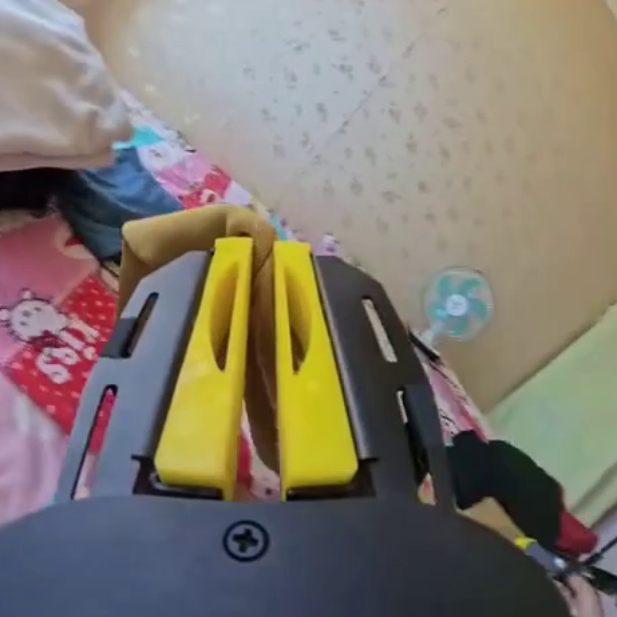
1. quick check: pixel (427, 221) or pixel (31, 320) closer to cam?
pixel (31, 320)
2. Measure the straight-line distance from pixel (31, 320) to pixel (556, 233). Round it.
~2.9 m
3. Is pixel (252, 115) located more distant from the camera compared to pixel (556, 233)? Answer yes or no.
no
4. Work out how far pixel (363, 181) is from the camera's viewpoint. Round it.
~2.1 m
5. How far back from the lens is pixel (378, 271)? Round it.
~2.3 m
